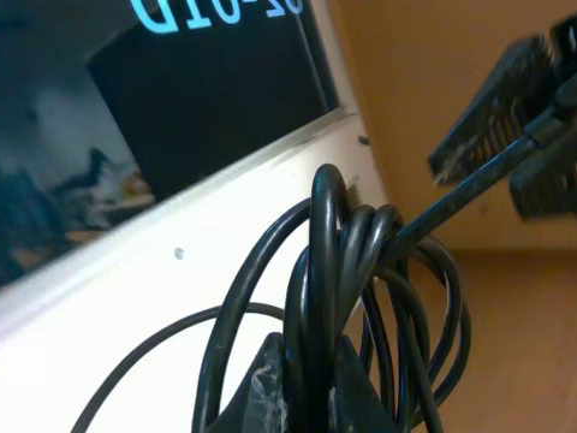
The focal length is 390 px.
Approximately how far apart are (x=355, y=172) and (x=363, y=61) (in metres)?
0.248

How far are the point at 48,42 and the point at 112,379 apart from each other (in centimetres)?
40.4

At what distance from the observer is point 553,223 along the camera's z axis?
764mm

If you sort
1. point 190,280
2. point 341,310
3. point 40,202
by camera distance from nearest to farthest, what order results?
1. point 341,310
2. point 40,202
3. point 190,280

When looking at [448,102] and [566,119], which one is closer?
[566,119]

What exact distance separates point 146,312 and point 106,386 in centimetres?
9.1

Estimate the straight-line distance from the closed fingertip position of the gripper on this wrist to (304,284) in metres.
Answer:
0.017

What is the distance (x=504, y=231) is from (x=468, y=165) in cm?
76.6

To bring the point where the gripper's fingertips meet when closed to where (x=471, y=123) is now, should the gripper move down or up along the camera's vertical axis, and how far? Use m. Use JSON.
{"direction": "up", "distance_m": 0.078}

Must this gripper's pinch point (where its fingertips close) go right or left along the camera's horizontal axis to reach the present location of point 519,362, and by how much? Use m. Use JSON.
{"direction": "right", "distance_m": 0.346}

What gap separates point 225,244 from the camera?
599 mm

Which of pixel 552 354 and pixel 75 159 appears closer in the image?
pixel 75 159

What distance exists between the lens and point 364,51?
852 mm

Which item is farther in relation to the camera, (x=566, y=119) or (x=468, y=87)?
(x=468, y=87)

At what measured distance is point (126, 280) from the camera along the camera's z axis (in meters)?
0.482

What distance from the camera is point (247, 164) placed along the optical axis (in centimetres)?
69.4

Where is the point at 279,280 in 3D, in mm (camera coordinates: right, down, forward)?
(-14, 112, 680)

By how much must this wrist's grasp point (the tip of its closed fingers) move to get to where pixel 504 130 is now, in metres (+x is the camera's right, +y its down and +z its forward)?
(0.098, -0.075, 0.084)

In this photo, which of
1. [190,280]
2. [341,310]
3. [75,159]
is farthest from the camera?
[190,280]

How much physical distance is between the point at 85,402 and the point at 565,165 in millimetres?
497

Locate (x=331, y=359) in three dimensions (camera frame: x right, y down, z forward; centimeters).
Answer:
(1.0, 3.2, 8.8)

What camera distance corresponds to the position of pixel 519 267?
0.767 m

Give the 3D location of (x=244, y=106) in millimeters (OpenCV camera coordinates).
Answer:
(-78, -199, 712)

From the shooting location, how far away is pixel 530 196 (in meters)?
0.125

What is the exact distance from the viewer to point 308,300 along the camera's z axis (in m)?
0.095

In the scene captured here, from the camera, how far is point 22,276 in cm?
44.5
